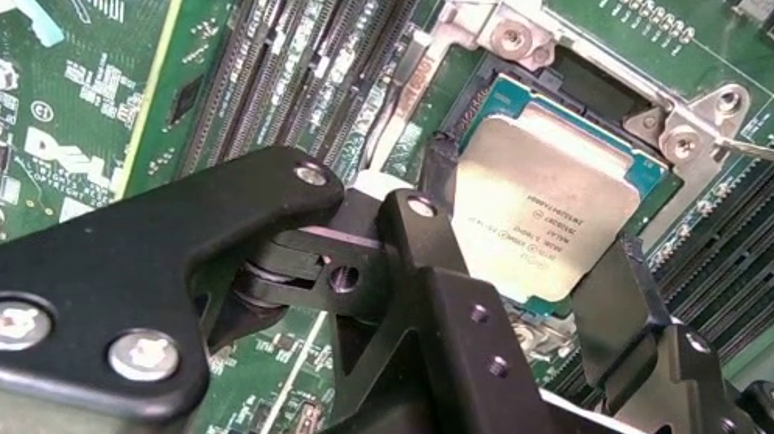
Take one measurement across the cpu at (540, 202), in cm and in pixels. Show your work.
Physical span ≈ 4.3 cm
Opposite edges: (458, 158), (611, 241)
Span in pixels = √((611 - 458)² + (241 - 158)²) = 174 px
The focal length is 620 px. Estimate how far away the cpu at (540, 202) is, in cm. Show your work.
Distance = focal length × physical span / span in pixels = 620 × 4.3 / 174 = 15.3 cm
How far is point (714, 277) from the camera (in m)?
0.166
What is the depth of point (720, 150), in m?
0.146
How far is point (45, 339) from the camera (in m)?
0.058
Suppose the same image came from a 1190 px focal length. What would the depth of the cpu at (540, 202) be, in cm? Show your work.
Distance = focal length × physical span / span in pixels = 1190 × 4.3 / 174 = 29.4 cm
